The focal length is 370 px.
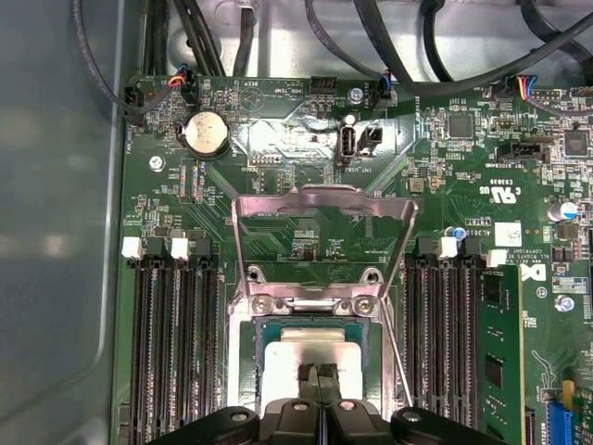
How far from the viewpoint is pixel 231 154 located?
0.176 meters

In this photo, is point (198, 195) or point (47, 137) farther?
point (198, 195)

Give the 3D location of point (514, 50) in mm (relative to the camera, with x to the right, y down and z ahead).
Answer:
(120, -96, 198)

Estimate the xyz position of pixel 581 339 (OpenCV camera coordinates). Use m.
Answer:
(0.137, 0.054, 0.174)

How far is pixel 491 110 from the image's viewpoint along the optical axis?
0.181 meters

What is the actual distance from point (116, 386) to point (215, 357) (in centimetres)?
4.7

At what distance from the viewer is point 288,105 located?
17.9cm

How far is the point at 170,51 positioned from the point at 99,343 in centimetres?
15.2

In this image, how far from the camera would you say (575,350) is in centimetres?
17.3

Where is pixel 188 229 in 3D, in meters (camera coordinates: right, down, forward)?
(-0.050, 0.001, 0.173)

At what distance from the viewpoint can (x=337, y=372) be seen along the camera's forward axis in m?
0.149

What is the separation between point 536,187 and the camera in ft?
0.586

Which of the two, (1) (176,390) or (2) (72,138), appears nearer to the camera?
(2) (72,138)

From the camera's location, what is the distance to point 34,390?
0.390 ft

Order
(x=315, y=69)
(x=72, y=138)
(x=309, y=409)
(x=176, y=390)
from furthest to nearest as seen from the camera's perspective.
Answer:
(x=315, y=69) → (x=176, y=390) → (x=72, y=138) → (x=309, y=409)

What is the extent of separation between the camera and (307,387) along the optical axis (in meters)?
0.133

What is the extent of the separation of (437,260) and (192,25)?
0.558ft

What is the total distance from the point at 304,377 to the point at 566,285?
5.29 inches

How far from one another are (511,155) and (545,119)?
0.093 feet

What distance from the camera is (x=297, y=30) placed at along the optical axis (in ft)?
0.644

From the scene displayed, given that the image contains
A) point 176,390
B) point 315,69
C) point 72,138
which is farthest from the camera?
point 315,69

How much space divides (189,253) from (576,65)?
223 mm
